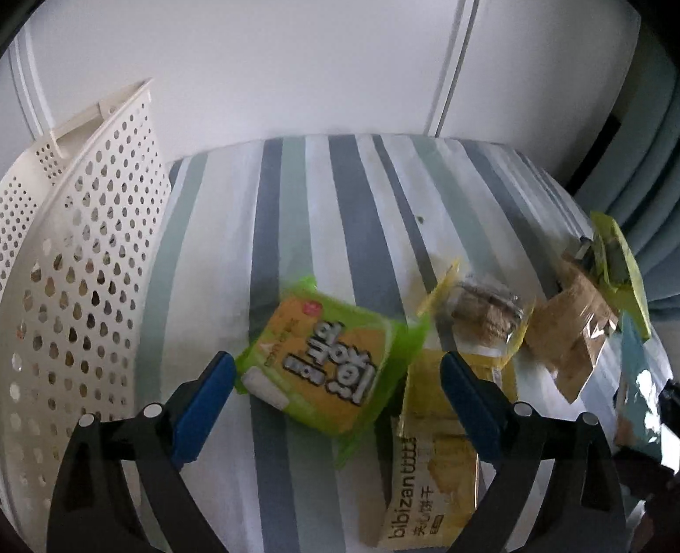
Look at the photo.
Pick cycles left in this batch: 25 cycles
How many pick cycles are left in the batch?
There are 25 pick cycles left in the batch.
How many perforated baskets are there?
There is one perforated basket.
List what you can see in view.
A white perforated basket, several snack packets, a striped cloth surface, a pale wall or panel behind it and the black gripper fingers with blue pads.
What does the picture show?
A gripper with two black fingers is reaching over a striped cloth where snacks in shiny wrappers lie beside a white plastic basket.
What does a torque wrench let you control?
It lets you control how much torque you apply when tightening a bolt or nut.
Is the surface at (161, 417) farther from the camera than the green-and-yellow packet at (325, 357), or is it the other way around? Answer in a sentence.
Looking at the surface at (161, 417) and the green-and-yellow packet at (325, 357), the one further back is the green-and-yellow packet at (325, 357).
